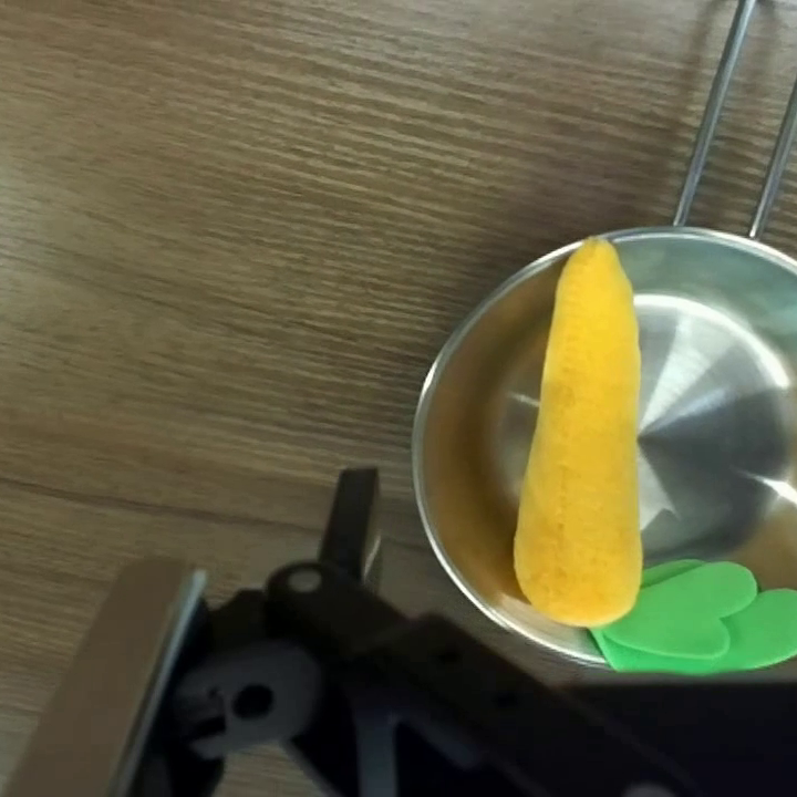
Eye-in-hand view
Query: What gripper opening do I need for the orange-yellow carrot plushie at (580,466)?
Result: Approximately 2.5 centimeters.
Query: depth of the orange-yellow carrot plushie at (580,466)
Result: Maybe 19.6 centimeters.
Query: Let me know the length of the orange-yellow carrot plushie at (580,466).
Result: I'd guess 9.5 centimeters.
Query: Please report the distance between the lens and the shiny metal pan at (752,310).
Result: The camera is 23.8 centimeters from the shiny metal pan at (752,310).
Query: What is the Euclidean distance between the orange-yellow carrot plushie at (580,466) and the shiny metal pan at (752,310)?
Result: That's roughly 8.2 centimeters.
